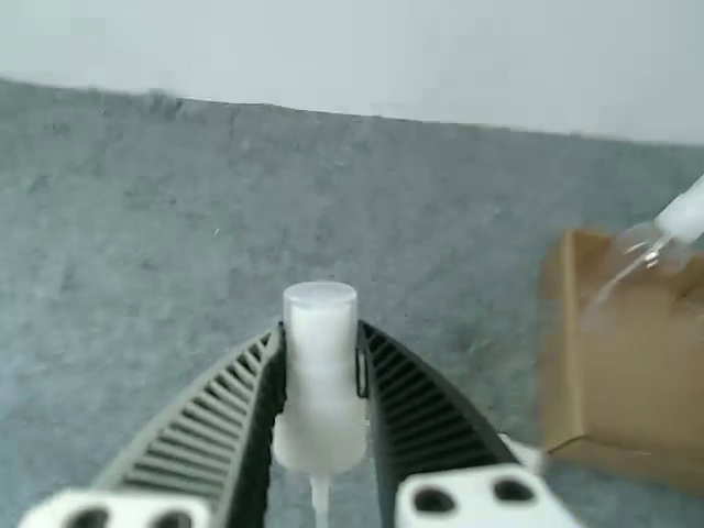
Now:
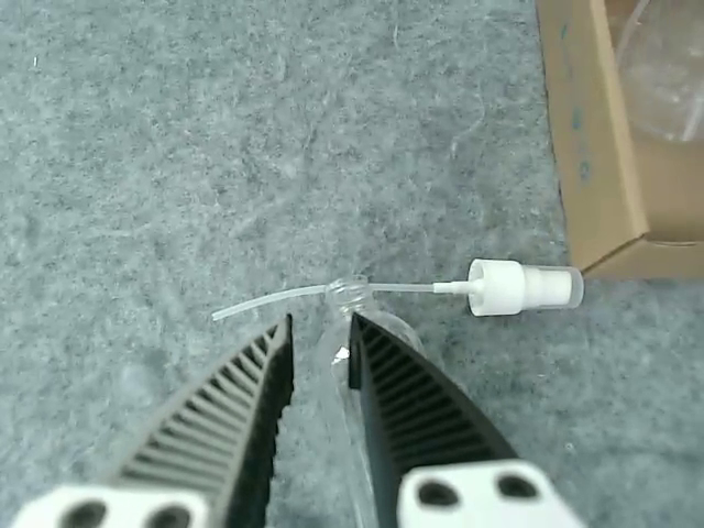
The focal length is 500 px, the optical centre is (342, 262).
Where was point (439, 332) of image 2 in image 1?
hidden
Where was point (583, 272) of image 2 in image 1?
[549, 452]
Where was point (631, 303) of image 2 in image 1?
[577, 486]
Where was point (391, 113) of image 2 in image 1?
[434, 315]
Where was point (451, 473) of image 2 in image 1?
on the gripper
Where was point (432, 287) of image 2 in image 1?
hidden
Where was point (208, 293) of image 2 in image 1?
hidden
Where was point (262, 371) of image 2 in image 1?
on the gripper
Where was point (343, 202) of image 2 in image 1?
hidden
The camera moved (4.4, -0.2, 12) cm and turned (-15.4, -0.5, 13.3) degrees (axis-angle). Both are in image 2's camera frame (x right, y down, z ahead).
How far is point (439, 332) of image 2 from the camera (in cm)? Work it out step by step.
Same point in image 1: hidden, so can't triangulate
Depth: about 22.3 cm
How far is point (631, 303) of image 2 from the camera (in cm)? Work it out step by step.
Same point in image 1: (577, 486)
Lens distortion: small
Corrected for the turn = (577, 486) rotated by (15.4, 0.5, -13.3) degrees = (595, 285)
Parallax in x = 595 - 631 = -36 px
Pixels from centre = 595 - 342 = 253 px
Depth = (focal length * move right - pixels from centre * move ahead) / parallax = (500 * 4.4 - 253 * 12) / (-36) = (2200 - 3036) / (-36) = -836 / (-36) = 23.2 cm
